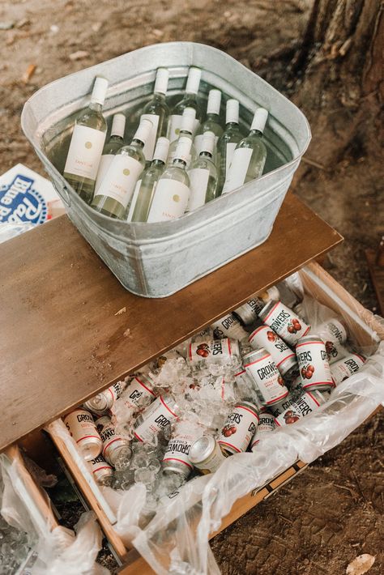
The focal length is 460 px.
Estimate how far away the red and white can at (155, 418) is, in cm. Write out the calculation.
Edges: (134, 440), (174, 400)
Actual size ≈ 13.5 cm
Size in pixels = sqrt((174 - 134)^2 + (440 - 400)^2) = 57 px
Distance = focal length * actual size / size in pixels = 460 * 13.5 / 57 = 108.9 cm
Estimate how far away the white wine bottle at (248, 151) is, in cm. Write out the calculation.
Edges: (261, 107), (235, 189)
Actual size ≈ 20.7 cm
Size in pixels = sqrt((261 - 235)^2 + (189 - 107)^2) = 86 px
Distance = focal length * actual size / size in pixels = 460 * 20.7 / 86 = 110.7 cm
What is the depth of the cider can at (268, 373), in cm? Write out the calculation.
Edges: (252, 351), (277, 402)
Actual size ≈ 14.0 cm
Size in pixels = sqrt((277 - 252)^2 + (402 - 351)^2) = 57 px
Distance = focal length * actual size / size in pixels = 460 * 14.0 / 57 = 113.0 cm
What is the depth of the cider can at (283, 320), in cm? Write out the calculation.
Edges: (264, 305), (302, 337)
Actual size ≈ 13.2 cm
Size in pixels = sqrt((302 - 264)^2 + (337 - 305)^2) = 50 px
Distance = focal length * actual size / size in pixels = 460 * 13.2 / 50 = 121.4 cm
